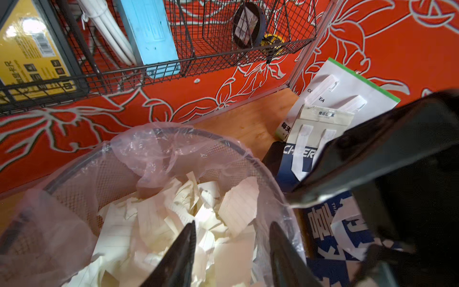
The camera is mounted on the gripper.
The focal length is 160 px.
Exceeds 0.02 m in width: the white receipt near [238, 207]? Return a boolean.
true

